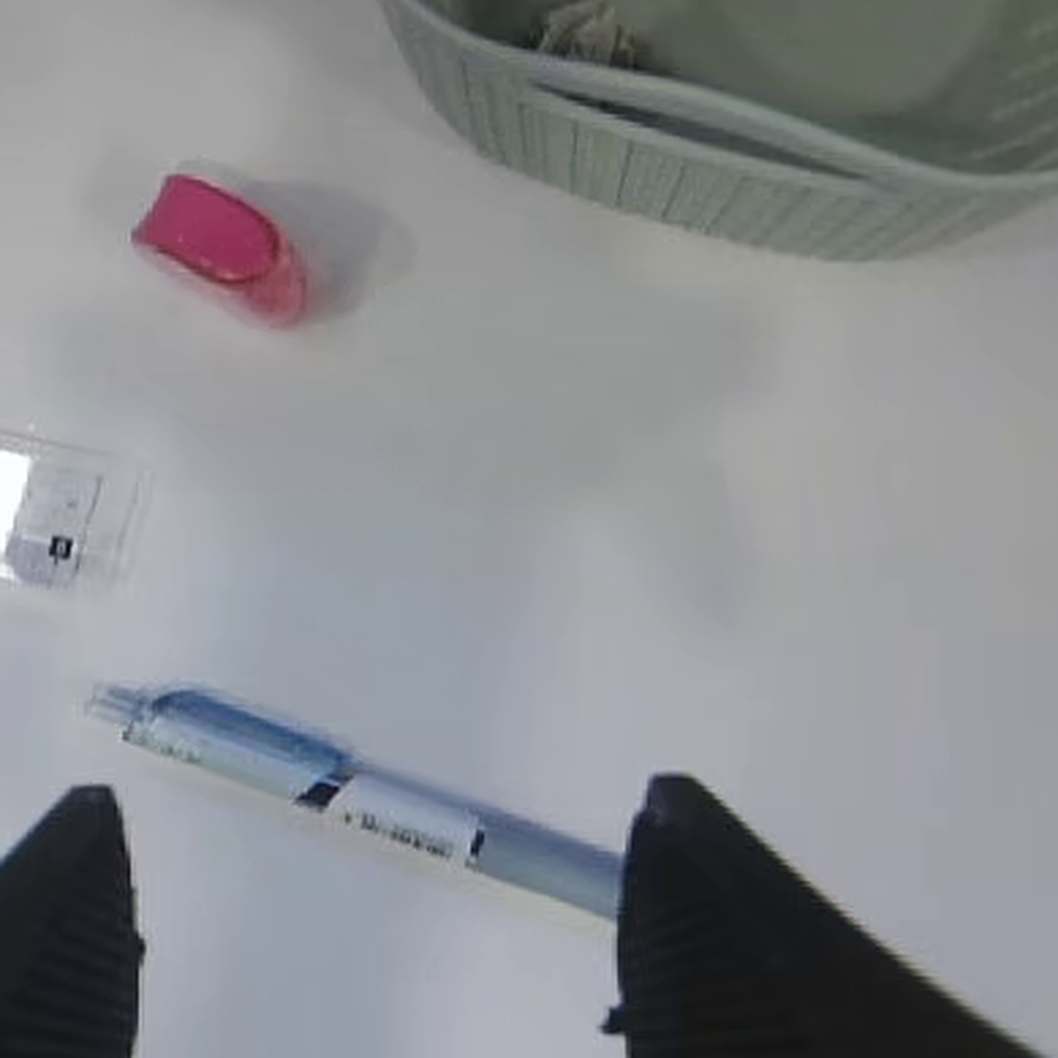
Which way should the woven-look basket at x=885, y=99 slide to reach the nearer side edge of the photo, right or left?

right

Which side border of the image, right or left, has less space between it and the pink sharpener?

left

